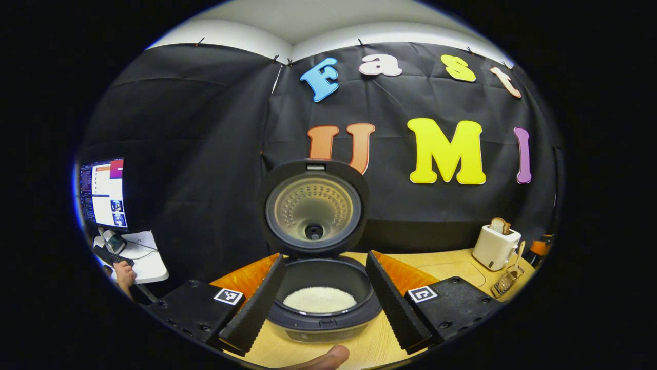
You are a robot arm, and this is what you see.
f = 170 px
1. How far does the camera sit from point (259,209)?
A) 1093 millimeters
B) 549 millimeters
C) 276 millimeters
C
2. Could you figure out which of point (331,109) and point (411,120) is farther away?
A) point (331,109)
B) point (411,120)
A
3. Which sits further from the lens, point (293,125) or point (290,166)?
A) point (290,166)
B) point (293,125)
B
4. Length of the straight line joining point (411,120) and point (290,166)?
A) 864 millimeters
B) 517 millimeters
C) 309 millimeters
B
